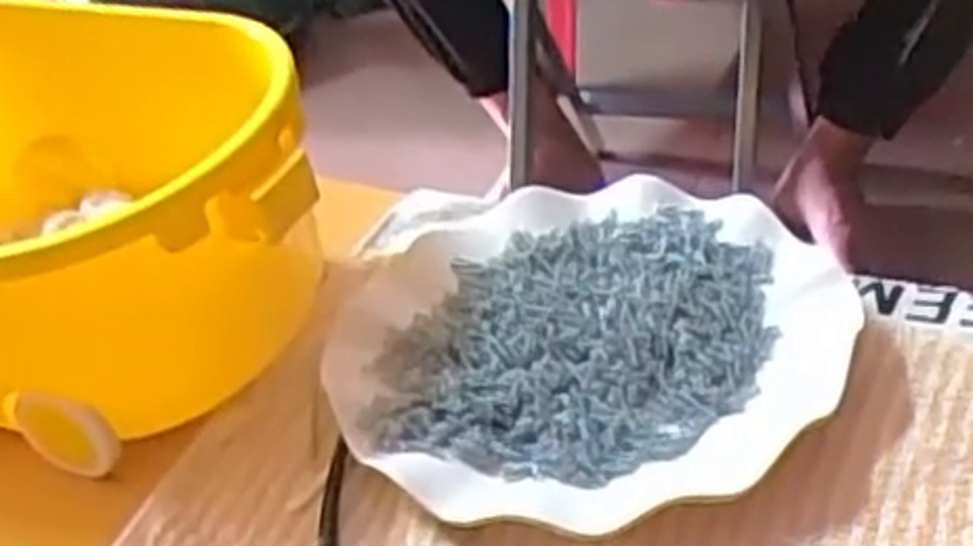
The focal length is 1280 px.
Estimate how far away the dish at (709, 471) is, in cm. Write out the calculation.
Endpoints: (319, 371), (863, 326)
True span: about 20.7 cm
Span in pixels = sqrt((863 - 319)^2 + (371 - 326)^2) = 546 px
Depth = focal length * true span / span in pixels = 1280 * 20.7 / 546 = 48.5 cm
